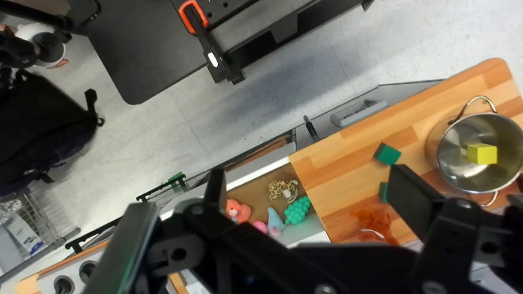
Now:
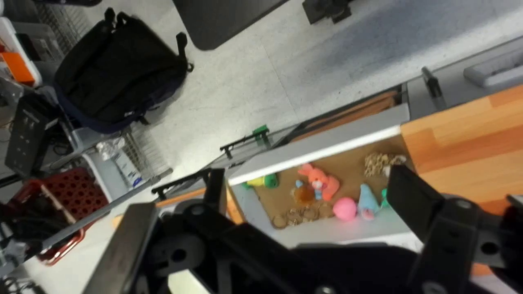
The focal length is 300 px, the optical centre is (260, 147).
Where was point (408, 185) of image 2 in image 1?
on the gripper
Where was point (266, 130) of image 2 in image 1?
[182, 176]
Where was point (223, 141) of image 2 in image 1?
[138, 192]
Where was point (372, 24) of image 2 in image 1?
[265, 83]
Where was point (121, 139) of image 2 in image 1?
[17, 201]
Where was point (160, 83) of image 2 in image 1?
[67, 138]
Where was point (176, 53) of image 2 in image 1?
[85, 108]
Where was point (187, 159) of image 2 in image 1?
[98, 215]
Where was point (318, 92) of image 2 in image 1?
[227, 139]
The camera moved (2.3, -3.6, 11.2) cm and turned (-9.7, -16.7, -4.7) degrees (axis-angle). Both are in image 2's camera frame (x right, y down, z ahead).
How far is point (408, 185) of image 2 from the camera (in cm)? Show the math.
Match in image 1: it moves with the camera, so can't triangulate
Depth by eye: about 14.2 cm
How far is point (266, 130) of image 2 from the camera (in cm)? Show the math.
Match in image 1: (182, 176)
Lens distortion: small
Without the rotation = (182, 176) rotated by (9.7, 16.7, 4.7) degrees = (271, 122)
Parallax in y = 122 - 130 = -8 px, too small to triangulate
Depth by eye: about 109.0 cm
